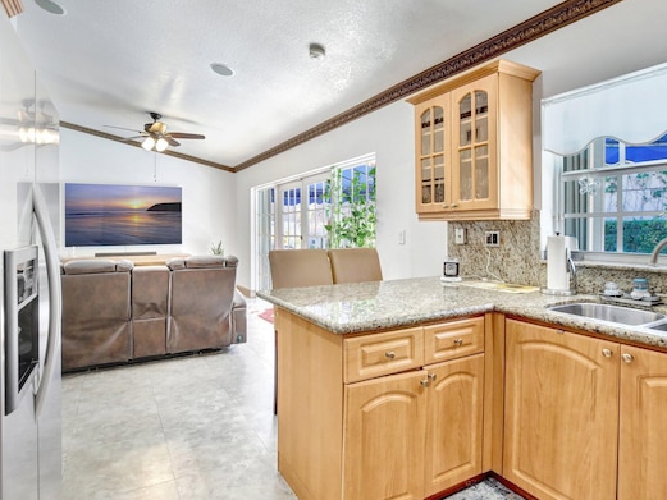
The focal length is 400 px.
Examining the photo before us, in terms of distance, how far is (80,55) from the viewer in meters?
3.66

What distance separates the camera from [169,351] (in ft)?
12.0

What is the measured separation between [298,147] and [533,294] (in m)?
3.55

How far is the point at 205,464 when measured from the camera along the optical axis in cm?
209

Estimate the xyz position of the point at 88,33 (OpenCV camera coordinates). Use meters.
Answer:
(-2.09, -1.85, 3.20)

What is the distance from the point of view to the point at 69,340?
3.23 metres

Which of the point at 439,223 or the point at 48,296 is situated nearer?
the point at 48,296

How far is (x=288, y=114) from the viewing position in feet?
14.1

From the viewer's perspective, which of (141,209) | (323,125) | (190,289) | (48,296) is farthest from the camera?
(141,209)

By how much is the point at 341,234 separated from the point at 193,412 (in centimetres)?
210

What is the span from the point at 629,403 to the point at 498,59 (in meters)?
1.86

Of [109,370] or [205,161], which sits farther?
[205,161]

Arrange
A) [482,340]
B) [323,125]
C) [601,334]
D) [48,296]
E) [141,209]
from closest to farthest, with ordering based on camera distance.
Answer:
[48,296] → [601,334] → [482,340] → [323,125] → [141,209]

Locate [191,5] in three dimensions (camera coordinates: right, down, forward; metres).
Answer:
(-0.96, -1.65, 2.56)

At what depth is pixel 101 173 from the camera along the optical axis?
6641 millimetres

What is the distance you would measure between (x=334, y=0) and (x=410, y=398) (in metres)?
2.16

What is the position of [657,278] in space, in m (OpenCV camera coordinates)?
(1.51, 0.13, 1.95)

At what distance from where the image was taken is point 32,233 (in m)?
1.14

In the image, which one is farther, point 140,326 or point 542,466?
point 140,326

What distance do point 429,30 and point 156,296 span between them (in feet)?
9.94

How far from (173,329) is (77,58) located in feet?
9.35

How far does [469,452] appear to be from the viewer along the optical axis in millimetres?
1884

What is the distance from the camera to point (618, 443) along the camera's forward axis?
59.4 inches
